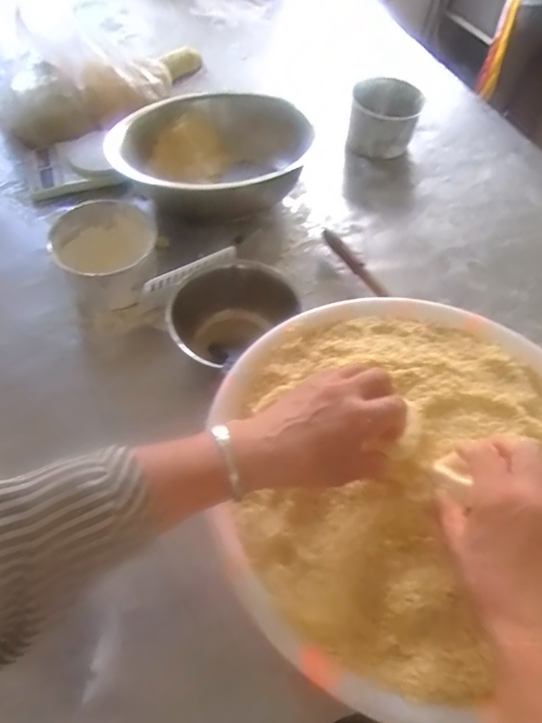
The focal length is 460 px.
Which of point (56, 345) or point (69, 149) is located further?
point (69, 149)

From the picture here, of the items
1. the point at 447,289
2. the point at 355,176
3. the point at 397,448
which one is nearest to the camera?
the point at 397,448

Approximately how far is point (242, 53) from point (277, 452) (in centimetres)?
141.2

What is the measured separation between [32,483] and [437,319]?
455mm

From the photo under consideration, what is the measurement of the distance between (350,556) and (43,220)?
0.750 meters

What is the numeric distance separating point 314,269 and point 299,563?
0.495 m

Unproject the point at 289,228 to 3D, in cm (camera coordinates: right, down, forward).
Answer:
(3.2, -23.0, 81.0)

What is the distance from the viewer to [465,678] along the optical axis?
0.341 meters

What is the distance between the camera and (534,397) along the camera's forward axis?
0.502 metres

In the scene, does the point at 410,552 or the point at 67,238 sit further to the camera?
the point at 67,238

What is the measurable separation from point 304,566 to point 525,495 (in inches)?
7.19

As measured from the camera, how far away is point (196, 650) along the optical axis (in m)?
0.459

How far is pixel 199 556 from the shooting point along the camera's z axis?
0.492 meters

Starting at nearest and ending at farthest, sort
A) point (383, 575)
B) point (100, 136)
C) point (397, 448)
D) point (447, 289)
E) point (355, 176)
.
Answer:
point (383, 575) < point (397, 448) < point (447, 289) < point (100, 136) < point (355, 176)

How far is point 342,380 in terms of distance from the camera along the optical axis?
38.8cm

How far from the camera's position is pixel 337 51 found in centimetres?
157.0

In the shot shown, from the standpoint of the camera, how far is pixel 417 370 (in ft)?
1.647

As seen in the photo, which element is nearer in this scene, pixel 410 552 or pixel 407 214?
pixel 410 552

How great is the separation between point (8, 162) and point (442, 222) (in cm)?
84.6

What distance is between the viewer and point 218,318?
686 millimetres

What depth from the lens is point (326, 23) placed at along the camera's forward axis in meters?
1.489

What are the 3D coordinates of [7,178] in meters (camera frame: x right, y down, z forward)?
(-0.507, -0.351, 0.872)

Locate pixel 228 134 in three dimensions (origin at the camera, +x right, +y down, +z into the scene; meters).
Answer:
(-0.081, -0.425, 0.874)
